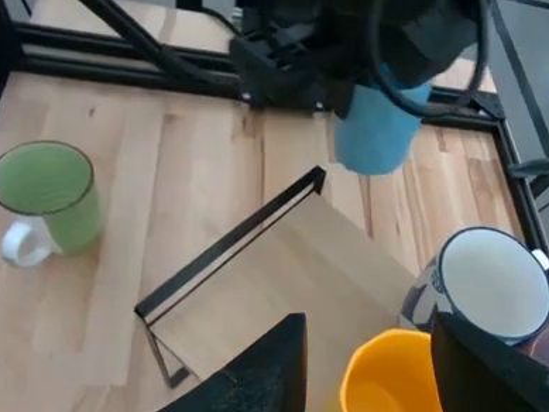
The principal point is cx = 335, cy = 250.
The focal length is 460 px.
Question: Where does the white mug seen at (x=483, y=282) lie, in mm, relative to the point between the gripper's closed fingertips? Use camera axes x right, y down, z forward.
Answer: (94, 3, 203)

